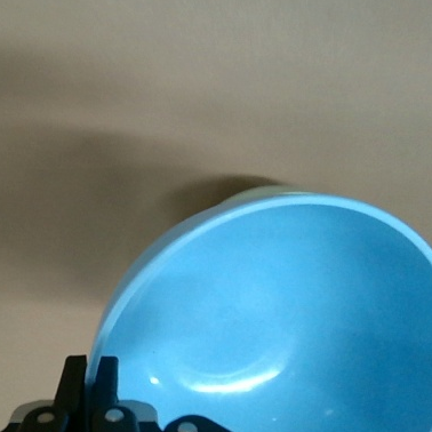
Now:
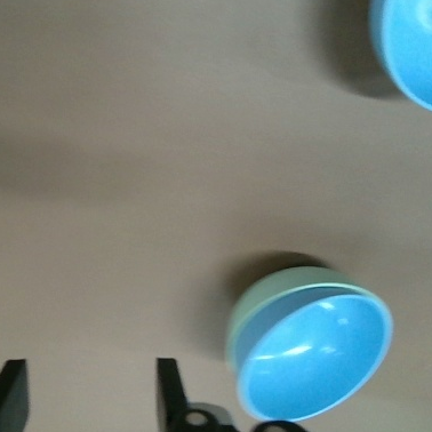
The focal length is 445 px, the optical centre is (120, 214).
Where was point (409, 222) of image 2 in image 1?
[384, 130]
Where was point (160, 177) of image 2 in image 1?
[79, 81]
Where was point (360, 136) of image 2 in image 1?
[316, 16]
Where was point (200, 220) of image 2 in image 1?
[135, 137]
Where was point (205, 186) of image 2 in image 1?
[135, 91]
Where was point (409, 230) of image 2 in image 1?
[385, 141]
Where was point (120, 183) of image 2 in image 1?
[31, 90]
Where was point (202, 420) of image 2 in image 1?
on the gripper
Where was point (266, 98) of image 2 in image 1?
out of view
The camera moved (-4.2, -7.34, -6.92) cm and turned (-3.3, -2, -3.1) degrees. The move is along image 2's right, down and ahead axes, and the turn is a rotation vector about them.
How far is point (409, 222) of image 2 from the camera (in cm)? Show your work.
Match in image 1: (384, 130)
Lens distortion: small
Without the rotation = (384, 130) rotated by (3.3, 2, 3.1) degrees = (414, 116)
Parallax in y = 116 - 222 = -106 px
Pixels from centre = 116 - 214 = -98 px
Depth = (focal length * move down - pixels from centre * move ahead) / parallax = (445 * (-7.34) - (-98) * (-6.92)) / (-106) = (-3266.3 - 678.16) / (-106) = -3944.46 / (-106) = 37.2 cm
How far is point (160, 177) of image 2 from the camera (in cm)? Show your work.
Match in image 1: (79, 81)
Lens distortion: small
Without the rotation = (79, 81) rotated by (3.3, 2, 3.1) degrees = (102, 51)
Parallax in y = 51 - 177 = -126 px
Pixels from centre = 51 - 214 = -163 px
Depth = (focal length * move down - pixels from centre * move ahead) / parallax = (445 * (-7.34) - (-163) * (-6.92)) / (-126) = (-3266.3 - 1127.96) / (-126) = -4394.26 / (-126) = 34.9 cm
